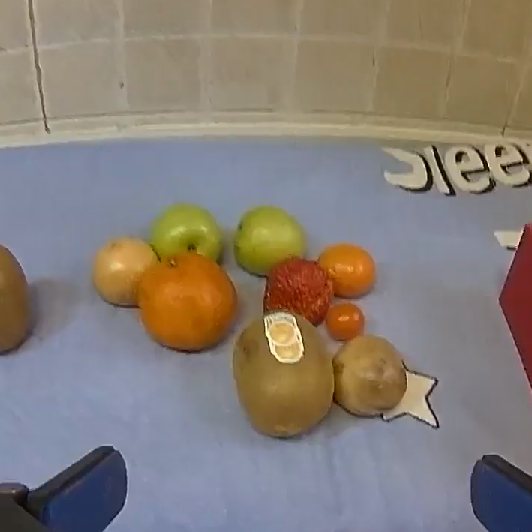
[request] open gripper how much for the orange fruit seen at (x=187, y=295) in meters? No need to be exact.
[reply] My estimate is 0.06 m.
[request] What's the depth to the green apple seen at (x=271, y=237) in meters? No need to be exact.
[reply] Maybe 0.37 m.
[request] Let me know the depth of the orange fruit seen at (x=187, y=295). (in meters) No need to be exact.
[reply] Roughly 0.31 m.
